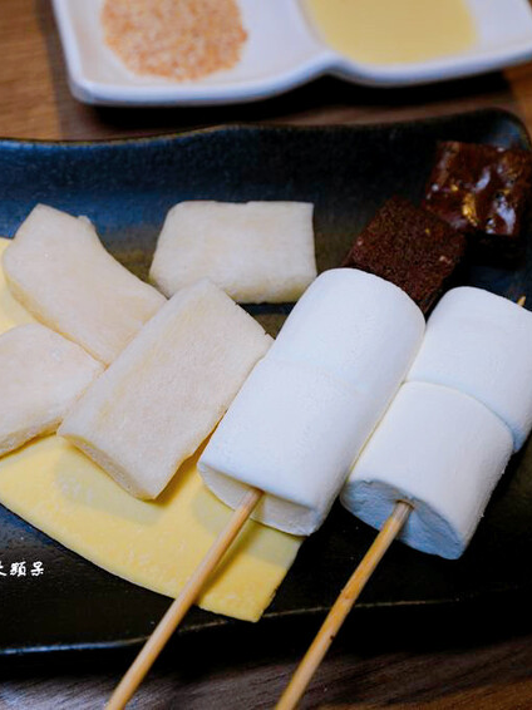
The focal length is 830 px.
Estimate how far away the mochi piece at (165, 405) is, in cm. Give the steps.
Edges: (239, 305), (101, 469)
Real span ≈ 5.7 cm
Span in the image = √((239 − 101)² + (469 − 305)²) = 214 px
Distance = focal length × real span ÷ span in the image = 830 × 5.7 ÷ 214 = 22.1 cm
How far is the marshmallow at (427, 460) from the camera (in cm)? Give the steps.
Edges: (476, 399), (404, 543)
Real span ≈ 4.1 cm
Span in the image = √((476 − 404)² + (543 − 399)²) = 161 px
Distance = focal length × real span ÷ span in the image = 830 × 4.1 ÷ 161 = 21.1 cm
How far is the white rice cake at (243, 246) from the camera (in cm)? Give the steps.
Edges: (153, 255), (316, 257)
Real span ≈ 4.8 cm
Span in the image = √((316 − 153)² + (257 − 255)²) = 163 px
Distance = focal length × real span ÷ span in the image = 830 × 4.8 ÷ 163 = 24.4 cm
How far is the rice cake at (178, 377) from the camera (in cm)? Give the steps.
Edges: (241, 307), (101, 470)
Real span ≈ 5.7 cm
Span in the image = √((241 − 101)² + (470 − 307)²) = 215 px
Distance = focal length × real span ÷ span in the image = 830 × 5.7 ÷ 215 = 22.0 cm
